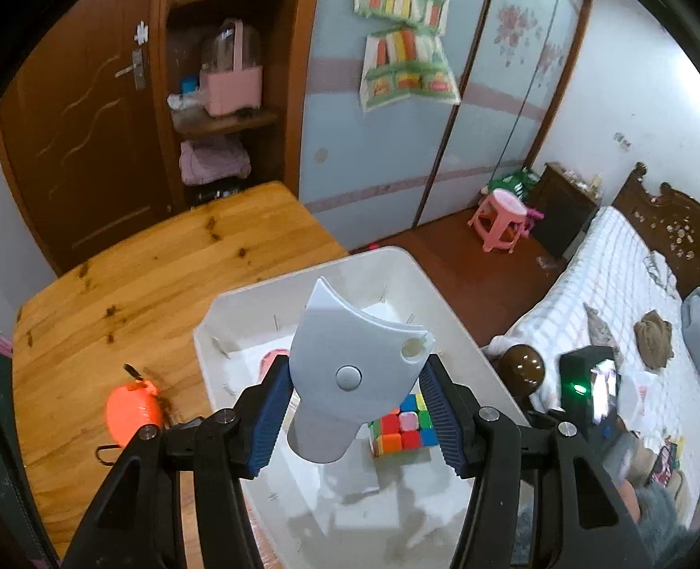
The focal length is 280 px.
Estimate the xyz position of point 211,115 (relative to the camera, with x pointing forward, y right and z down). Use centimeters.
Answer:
(67.3, -43.0, -52.4)

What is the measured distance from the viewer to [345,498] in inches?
8.48

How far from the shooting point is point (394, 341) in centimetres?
10.1

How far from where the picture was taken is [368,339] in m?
0.102

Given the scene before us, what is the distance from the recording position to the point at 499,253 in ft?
5.143

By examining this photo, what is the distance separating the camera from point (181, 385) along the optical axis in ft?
0.862

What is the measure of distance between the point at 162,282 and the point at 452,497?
1.524 ft

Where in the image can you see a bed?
(604,282)

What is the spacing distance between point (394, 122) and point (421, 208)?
625 mm

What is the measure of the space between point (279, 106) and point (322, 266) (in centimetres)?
63.2

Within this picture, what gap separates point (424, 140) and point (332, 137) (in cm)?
46.6

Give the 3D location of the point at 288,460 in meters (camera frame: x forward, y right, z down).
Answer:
(0.234, -0.062, 0.174)

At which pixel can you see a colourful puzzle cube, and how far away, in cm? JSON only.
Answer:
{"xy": [404, 424], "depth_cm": 22.3}

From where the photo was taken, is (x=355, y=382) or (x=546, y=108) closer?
(x=355, y=382)

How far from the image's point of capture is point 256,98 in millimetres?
693

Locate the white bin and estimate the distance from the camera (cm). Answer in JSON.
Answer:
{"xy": [209, 321], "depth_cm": 25.3}

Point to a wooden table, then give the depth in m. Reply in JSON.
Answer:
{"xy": [148, 267], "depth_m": 0.356}

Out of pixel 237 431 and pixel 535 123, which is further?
pixel 535 123

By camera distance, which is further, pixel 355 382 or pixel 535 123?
pixel 535 123

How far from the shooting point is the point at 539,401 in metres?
0.467

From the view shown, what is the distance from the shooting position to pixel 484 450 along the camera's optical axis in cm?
6.1
